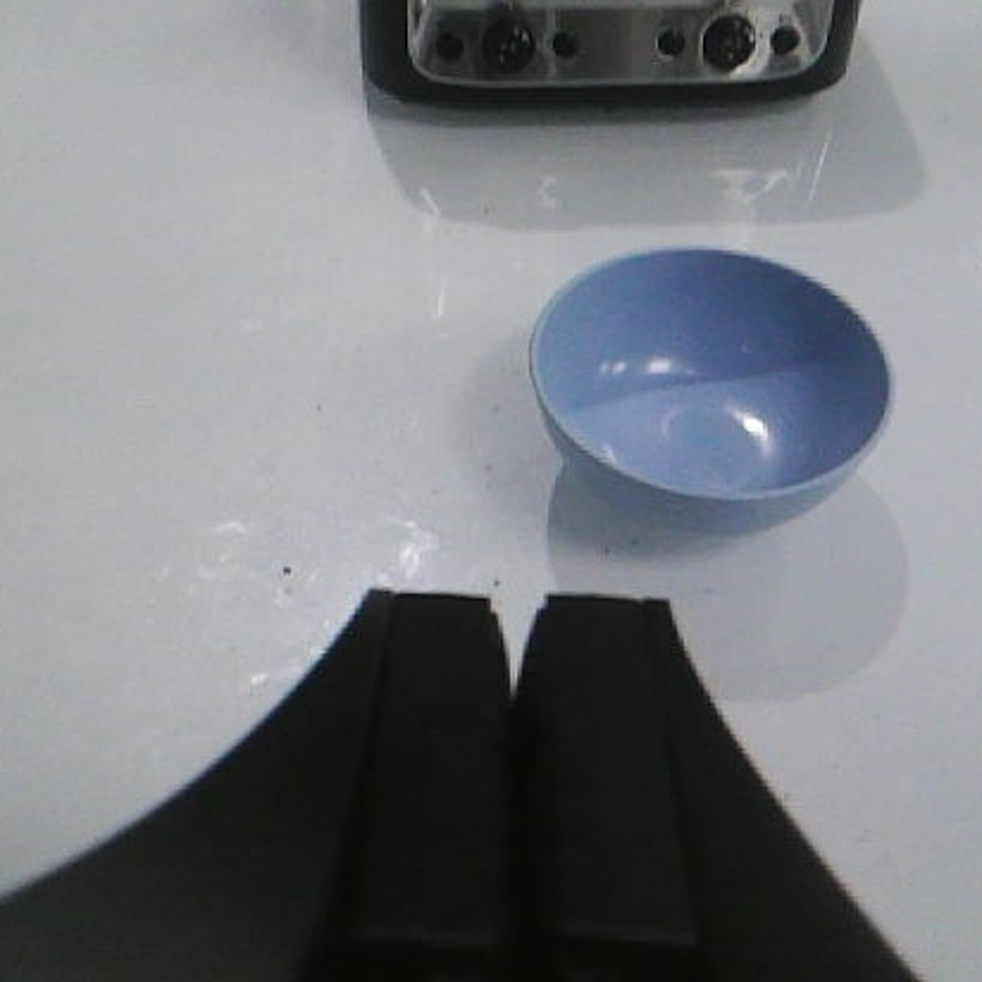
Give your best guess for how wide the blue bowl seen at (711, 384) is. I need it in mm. 131 millimetres or so.
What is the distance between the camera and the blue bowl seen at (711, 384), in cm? 49.6 centimetres or so.
